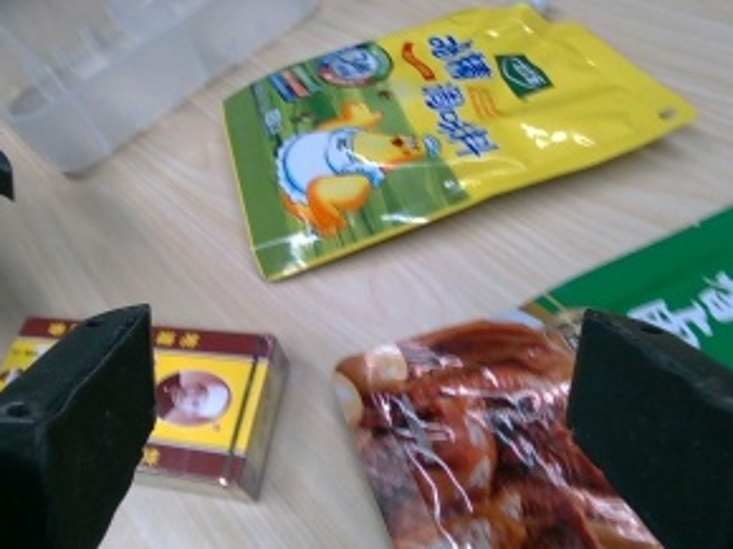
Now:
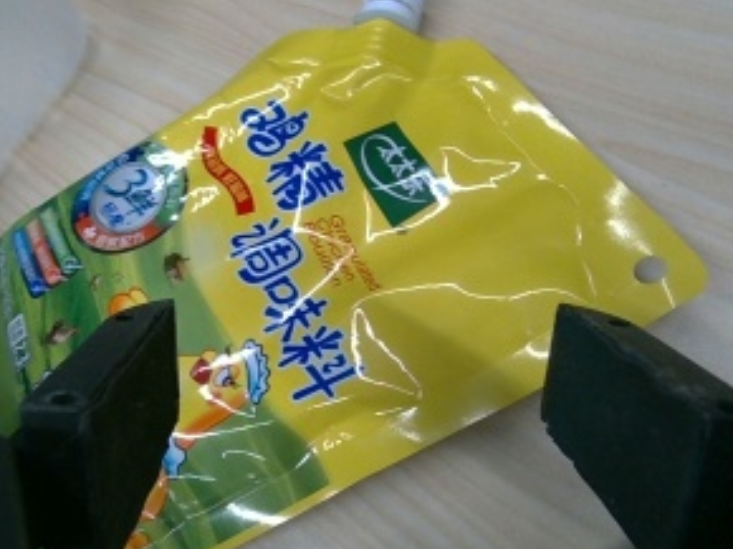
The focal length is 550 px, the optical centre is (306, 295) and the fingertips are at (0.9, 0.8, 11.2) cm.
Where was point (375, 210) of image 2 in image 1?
[508, 89]
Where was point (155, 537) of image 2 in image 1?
[352, 223]
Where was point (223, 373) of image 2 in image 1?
[411, 144]
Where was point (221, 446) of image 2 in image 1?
[408, 173]
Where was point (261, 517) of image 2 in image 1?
[422, 216]
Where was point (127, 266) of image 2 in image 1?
[354, 93]
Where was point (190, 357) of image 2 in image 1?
[391, 136]
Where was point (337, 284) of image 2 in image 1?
[483, 116]
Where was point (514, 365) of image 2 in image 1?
[586, 154]
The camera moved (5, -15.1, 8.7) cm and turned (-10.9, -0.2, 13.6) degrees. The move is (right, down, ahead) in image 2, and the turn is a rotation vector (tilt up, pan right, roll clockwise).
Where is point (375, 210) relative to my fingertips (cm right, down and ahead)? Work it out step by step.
Same point in image 1: (508, 89)
Lens distortion: small
With the camera's turn undone = (508, 89) rotated by (10.9, 0.2, -13.6) degrees = (459, -89)
Parallax in y = -89 - 210 = -299 px
Pixels from centre = -89 - 295 = -384 px
Depth = (focal length * move down - pixels from centre * move ahead) / parallax = (550 * (-15.1) - (-384) * 8.7) / (-299) = (-8305 - (-3340.8)) / (-299) = -4964.2 / (-299) = 16.6 cm
Right of the camera = (x - centre x) * depth / focal length = (375 - 306) * 16.6 / 550 = 2.1 cm
Down from the camera = (y - centre y) * depth / focal length = (210 - 295) * 16.6 / 550 = -2.6 cm
Offset = (right, down, depth) - fingertips = (2.1, -2.6, 16.6) - (0.9, 0.8, 11.2) = (1.2, -3.4, 5.4) cm
Between the fingers? no
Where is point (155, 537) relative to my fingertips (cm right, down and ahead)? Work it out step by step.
Same point in image 1: (352, 223)
Lens distortion: small
With the camera's turn undone = (352, 223) rotated by (10.9, 0.2, -13.6) degrees = (324, 104)
Parallax in y = 104 - 537 = -433 px
Pixels from centre = 104 - 295 = -191 px
Depth = (focal length * move down - pixels from centre * move ahead) / parallax = (550 * (-15.1) - (-191) * 8.7) / (-433) = (-8305 - (-1661.7)) / (-433) = -6643.3 / (-433) = 15.3 cm
Right of the camera = (x - centre x) * depth / focal length = (155 - 306) * 15.3 / 550 = -4.2 cm
Down from the camera = (y - centre y) * depth / focal length = (537 - 295) * 15.3 / 550 = 6.7 cm
Offset = (right, down, depth) - fingertips = (-4.2, 6.7, 15.3) - (0.9, 0.8, 11.2) = (-5.1, 5.9, 4.1) cm
Between the fingers? no
